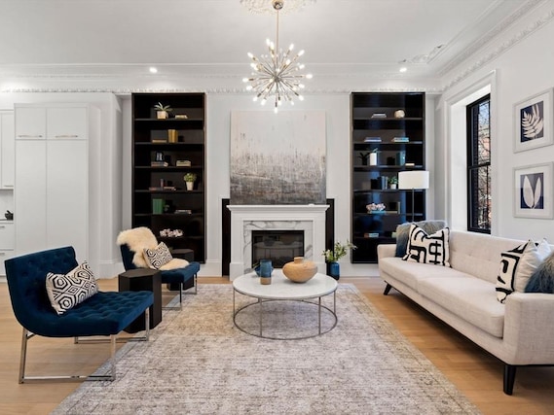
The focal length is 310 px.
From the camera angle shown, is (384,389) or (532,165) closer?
(384,389)

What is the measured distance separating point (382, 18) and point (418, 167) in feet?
7.81

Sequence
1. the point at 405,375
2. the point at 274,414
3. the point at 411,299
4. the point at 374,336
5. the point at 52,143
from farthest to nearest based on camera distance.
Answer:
the point at 52,143
the point at 411,299
the point at 374,336
the point at 405,375
the point at 274,414

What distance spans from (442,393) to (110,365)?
2.18m

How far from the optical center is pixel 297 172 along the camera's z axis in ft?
15.9

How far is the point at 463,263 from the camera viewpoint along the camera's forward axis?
10.6 ft

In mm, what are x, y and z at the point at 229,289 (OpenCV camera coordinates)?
(-650, 1113, 4159)

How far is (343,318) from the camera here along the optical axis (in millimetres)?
3038

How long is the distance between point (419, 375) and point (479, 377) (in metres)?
0.41

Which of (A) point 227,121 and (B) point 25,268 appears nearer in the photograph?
(B) point 25,268

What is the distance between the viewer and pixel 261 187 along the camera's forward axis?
15.9 ft

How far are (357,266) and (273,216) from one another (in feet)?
5.24

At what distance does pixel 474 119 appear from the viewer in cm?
450

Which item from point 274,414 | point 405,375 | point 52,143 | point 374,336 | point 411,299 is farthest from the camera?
point 52,143

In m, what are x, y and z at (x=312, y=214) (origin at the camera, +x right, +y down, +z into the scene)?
(0.54, 0.11, 4.75)

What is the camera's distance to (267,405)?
67.8 inches

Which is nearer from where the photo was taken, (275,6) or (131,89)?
(275,6)

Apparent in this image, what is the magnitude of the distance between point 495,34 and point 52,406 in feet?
17.1

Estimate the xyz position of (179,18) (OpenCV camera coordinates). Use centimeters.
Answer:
(-106, -205, 332)

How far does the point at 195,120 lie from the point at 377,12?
2904 millimetres

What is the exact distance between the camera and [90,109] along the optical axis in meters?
4.56

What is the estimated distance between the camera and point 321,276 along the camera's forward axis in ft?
10.4

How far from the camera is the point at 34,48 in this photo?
398 cm
